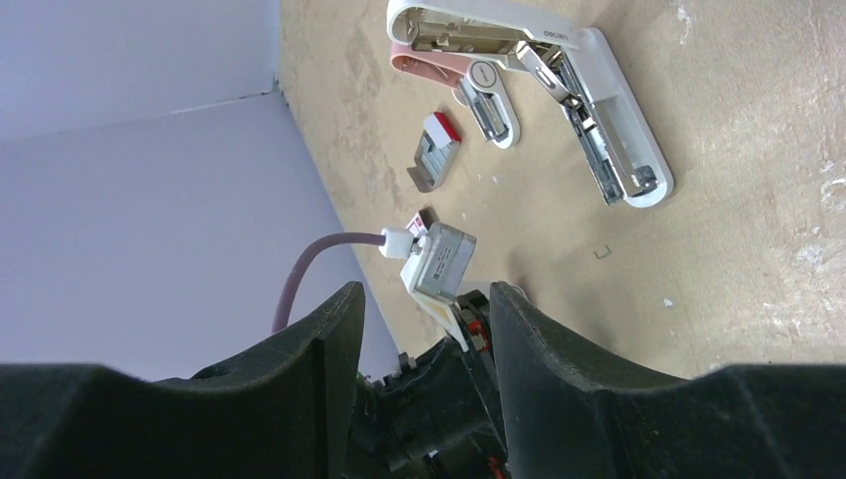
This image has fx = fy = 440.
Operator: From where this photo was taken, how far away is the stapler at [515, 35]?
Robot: That's 21.9 centimetres.
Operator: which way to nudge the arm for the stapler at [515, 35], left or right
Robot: Going by the photo, right.
